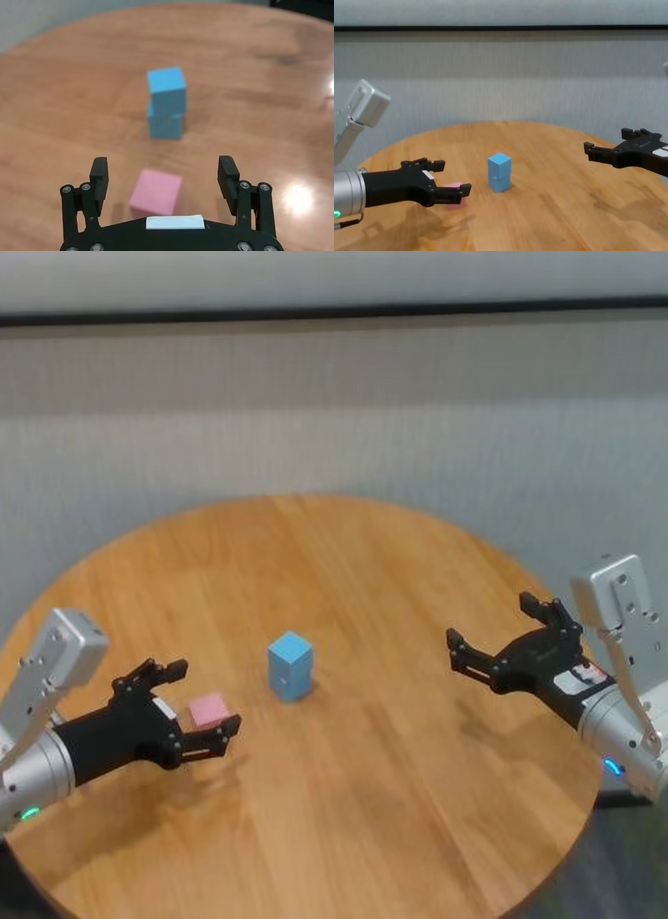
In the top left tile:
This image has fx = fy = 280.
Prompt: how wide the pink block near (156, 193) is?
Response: 1.2 inches

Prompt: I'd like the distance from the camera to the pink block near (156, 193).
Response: 7.4 inches

